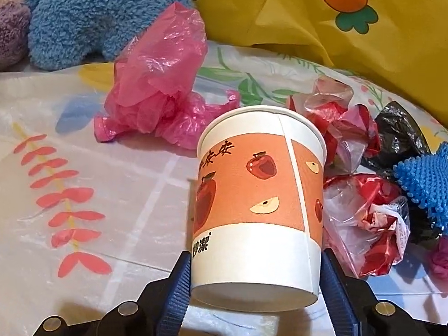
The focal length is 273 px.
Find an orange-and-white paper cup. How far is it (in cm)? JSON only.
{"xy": [258, 209], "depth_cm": 10.1}
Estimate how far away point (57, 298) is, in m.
0.095
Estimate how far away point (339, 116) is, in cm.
17.1
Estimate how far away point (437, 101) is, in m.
0.374
